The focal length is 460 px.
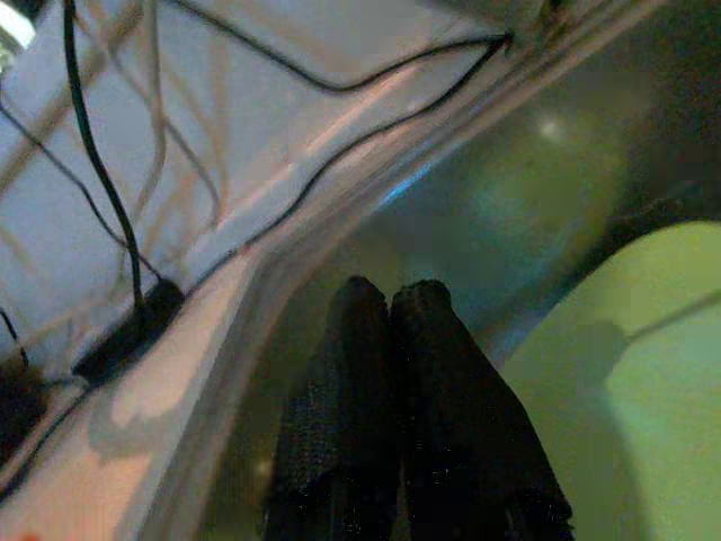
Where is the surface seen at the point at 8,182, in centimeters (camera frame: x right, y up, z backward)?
(-32.8, 8.3, -42.1)

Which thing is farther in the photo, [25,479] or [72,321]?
[72,321]

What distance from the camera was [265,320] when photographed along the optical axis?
0.986 ft

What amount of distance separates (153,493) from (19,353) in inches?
17.72

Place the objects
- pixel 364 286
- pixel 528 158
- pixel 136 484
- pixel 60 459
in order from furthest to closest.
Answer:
1. pixel 60 459
2. pixel 528 158
3. pixel 136 484
4. pixel 364 286

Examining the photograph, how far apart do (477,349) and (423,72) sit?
0.319 m

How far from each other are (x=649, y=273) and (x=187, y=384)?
297mm

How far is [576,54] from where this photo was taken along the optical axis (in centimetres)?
26.0

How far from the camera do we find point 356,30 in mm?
337

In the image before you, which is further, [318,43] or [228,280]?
[228,280]

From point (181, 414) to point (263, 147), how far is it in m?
0.235

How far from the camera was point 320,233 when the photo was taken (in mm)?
337

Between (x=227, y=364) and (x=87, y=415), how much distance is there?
22.0 cm

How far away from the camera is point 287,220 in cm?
40.5

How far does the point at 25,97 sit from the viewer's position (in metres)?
0.366

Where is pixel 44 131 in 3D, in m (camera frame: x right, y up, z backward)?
(-0.271, 0.120, -0.387)

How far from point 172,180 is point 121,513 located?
0.916 ft

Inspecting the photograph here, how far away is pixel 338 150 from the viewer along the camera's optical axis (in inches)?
15.25

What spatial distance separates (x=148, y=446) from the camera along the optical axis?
10.87 inches

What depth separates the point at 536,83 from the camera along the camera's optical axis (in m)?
0.271

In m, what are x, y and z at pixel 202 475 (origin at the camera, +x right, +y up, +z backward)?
(-0.075, -0.099, -0.217)

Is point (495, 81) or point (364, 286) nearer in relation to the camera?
point (364, 286)

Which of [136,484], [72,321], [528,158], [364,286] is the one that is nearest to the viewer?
[364,286]
